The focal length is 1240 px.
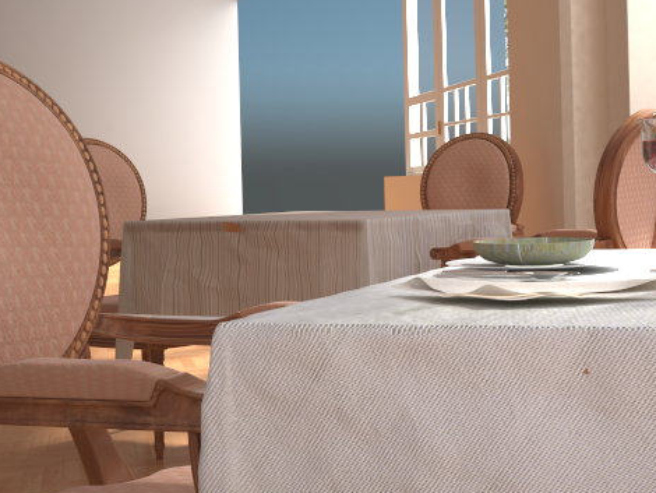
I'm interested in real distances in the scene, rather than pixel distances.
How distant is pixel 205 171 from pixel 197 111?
0.88 metres

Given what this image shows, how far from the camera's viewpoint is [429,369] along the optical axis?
30.1 inches

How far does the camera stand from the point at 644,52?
3.87m

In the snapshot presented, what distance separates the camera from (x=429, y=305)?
89cm

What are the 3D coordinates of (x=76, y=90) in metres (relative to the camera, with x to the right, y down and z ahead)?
(-3.52, -2.21, 17.82)

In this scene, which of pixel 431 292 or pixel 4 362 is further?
pixel 4 362

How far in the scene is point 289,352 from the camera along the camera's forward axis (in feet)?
2.61

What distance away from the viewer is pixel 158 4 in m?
18.0

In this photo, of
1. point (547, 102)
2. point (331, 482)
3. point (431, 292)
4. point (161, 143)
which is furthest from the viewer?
point (161, 143)

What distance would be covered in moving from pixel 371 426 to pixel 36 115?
0.81 meters

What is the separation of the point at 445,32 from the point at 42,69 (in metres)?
11.6

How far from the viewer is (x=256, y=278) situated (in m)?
3.16

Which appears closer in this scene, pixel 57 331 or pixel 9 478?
pixel 57 331

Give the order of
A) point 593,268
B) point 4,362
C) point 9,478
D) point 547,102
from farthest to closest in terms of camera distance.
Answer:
point 547,102 > point 9,478 > point 4,362 > point 593,268

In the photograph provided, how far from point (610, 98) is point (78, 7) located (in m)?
14.7

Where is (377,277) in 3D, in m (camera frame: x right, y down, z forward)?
(0.12, 0.07, 3.00)

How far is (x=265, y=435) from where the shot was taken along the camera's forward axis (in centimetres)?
81

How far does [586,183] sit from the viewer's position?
4046 mm

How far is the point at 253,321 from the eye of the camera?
0.82 metres

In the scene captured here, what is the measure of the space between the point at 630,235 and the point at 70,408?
213 cm

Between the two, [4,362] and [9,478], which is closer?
[4,362]

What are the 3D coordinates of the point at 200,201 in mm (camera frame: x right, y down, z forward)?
(-1829, -654, 18194)

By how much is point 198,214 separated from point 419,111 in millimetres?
10637
